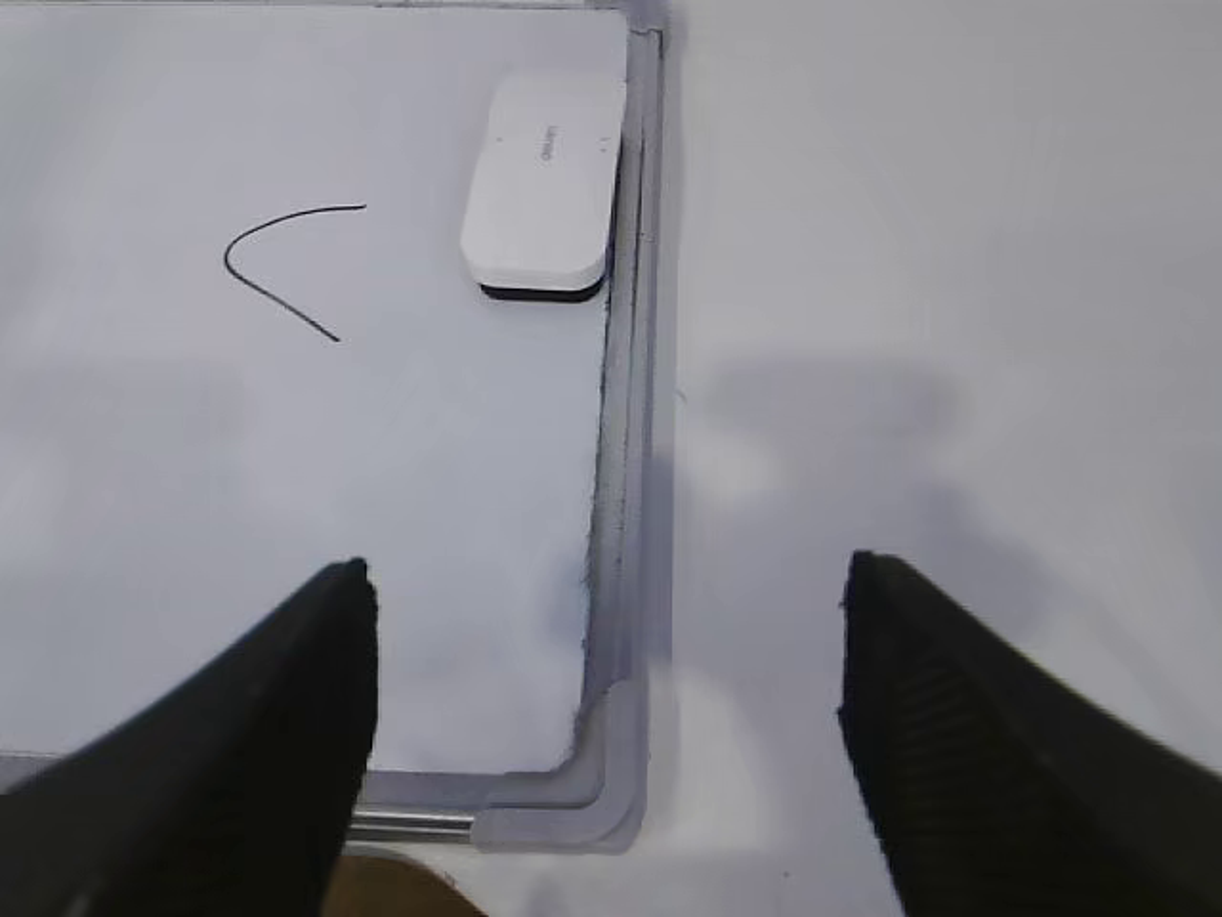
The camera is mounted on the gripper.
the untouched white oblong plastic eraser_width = 6.4 centimetres.
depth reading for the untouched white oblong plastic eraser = 39.7 centimetres.
